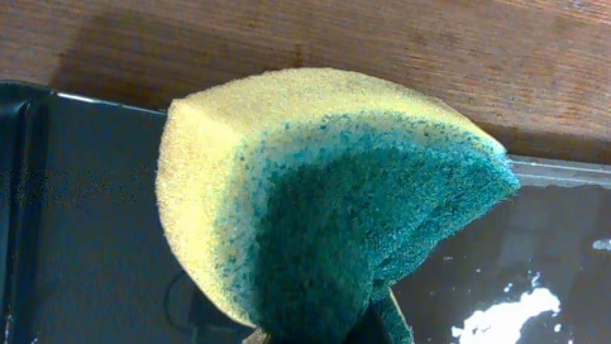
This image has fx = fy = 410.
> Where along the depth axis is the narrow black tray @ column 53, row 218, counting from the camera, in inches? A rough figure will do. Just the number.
10
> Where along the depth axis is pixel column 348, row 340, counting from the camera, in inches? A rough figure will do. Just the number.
3
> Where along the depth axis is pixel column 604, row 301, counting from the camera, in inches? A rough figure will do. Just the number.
12
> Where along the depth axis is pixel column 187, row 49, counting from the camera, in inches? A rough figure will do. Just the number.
9
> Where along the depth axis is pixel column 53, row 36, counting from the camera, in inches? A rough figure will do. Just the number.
9
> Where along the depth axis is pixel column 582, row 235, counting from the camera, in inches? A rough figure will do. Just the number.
11
